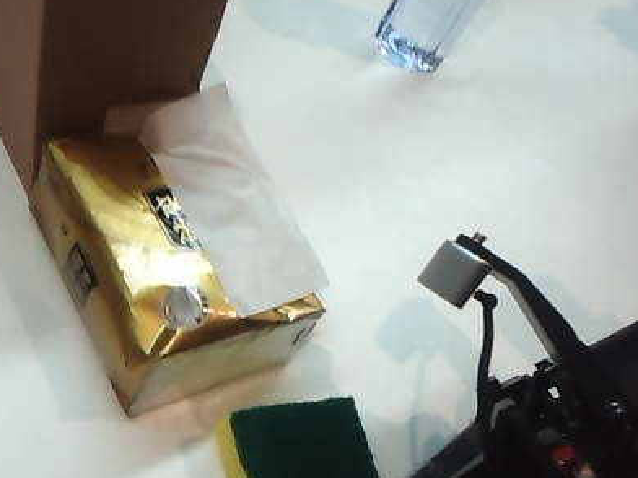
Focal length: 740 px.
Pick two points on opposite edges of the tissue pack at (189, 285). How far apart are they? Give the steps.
Actual size ≈ 13.6 cm
Edge pixels: (121, 136), (232, 377)
Size in the image = sqrt((232 - 121)^2 + (377 - 136)^2) = 265 px
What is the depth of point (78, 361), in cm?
37.0
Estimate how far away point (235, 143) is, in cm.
40.6
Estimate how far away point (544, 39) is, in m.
0.702
